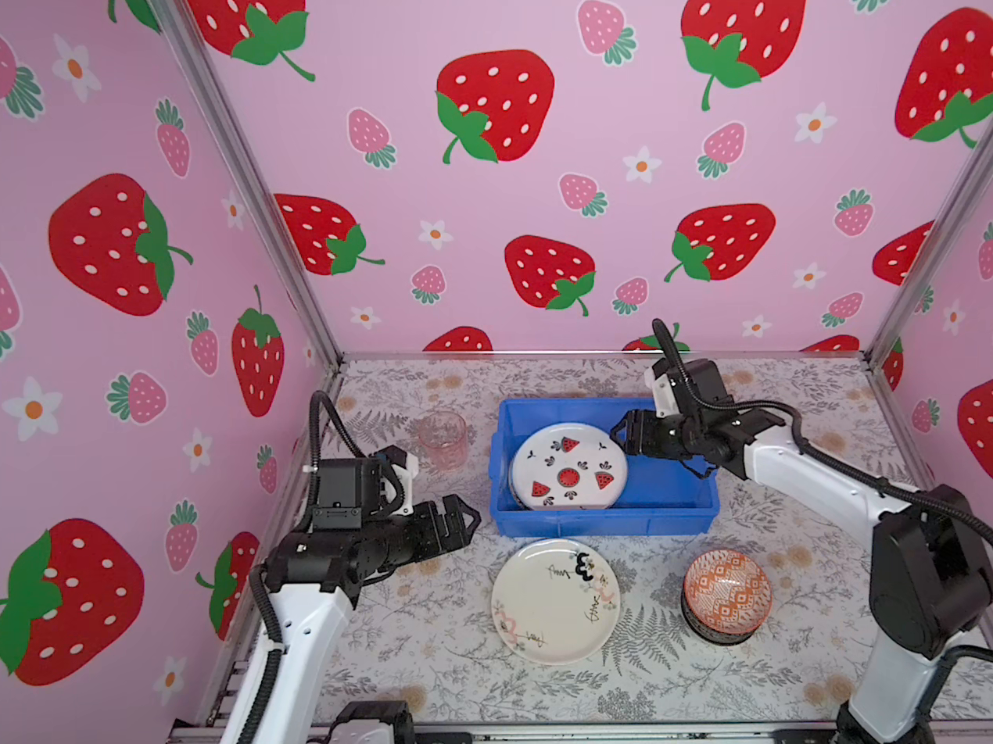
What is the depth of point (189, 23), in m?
0.78
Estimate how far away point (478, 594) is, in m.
0.91
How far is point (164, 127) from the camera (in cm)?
77.6
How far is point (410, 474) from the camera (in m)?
0.73
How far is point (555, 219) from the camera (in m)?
1.03
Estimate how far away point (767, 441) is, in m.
0.64
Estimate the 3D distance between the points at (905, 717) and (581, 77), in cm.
92.7
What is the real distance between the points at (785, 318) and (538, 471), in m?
0.62
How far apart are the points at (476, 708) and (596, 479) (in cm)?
40.3
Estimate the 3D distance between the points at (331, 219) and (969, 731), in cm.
128.3
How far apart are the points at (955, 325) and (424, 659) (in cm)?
106.4
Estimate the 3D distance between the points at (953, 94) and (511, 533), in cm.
97.6
